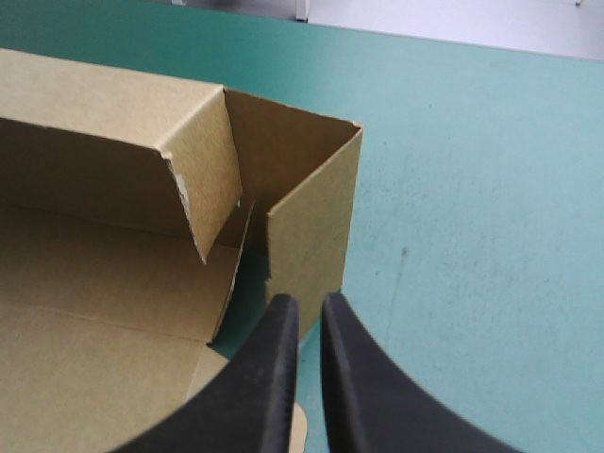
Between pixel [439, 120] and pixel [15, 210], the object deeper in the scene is pixel [439, 120].
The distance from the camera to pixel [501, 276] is 0.44 m.
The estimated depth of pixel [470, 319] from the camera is 0.42 m.
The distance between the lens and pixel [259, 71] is 0.63 m.
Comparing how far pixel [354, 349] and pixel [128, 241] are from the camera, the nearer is pixel [354, 349].
